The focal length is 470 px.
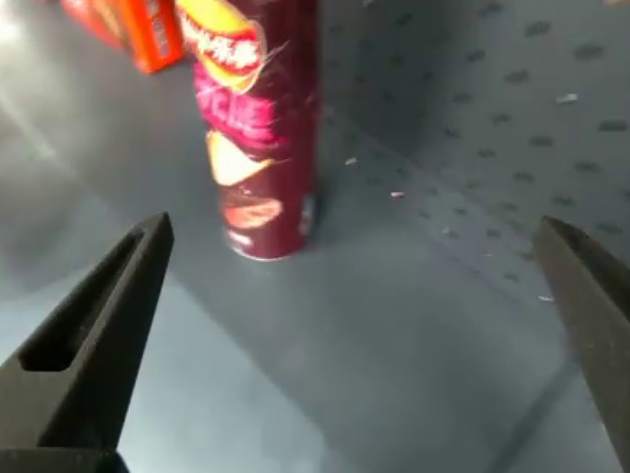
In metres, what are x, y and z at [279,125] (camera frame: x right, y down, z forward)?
(-0.018, -0.057, 0.242)

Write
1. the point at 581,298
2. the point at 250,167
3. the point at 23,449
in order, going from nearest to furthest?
the point at 23,449, the point at 581,298, the point at 250,167

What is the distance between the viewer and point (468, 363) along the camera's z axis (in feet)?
0.99

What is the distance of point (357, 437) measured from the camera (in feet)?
0.88

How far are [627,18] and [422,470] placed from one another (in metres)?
0.24

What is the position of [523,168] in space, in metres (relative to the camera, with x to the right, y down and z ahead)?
(0.113, -0.037, 0.252)

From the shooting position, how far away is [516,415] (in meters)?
0.28

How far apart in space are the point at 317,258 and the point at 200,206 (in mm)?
101

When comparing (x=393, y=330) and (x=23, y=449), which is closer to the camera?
(x=23, y=449)

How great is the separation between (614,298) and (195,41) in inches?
7.68

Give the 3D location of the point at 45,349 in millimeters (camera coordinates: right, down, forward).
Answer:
(-46, 19, 81)

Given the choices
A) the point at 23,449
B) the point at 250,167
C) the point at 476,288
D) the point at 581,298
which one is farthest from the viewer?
the point at 476,288

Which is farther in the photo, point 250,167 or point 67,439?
point 250,167

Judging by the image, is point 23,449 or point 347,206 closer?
point 23,449

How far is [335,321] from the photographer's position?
314mm

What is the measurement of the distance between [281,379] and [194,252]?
114 mm

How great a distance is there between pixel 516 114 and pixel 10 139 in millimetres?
398

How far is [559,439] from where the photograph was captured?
10.78 inches

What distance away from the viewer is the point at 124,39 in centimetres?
45.1

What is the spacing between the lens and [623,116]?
197 millimetres

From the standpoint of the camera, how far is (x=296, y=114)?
0.800 feet

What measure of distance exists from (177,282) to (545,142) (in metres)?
0.24

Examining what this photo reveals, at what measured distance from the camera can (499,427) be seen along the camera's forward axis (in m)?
0.28
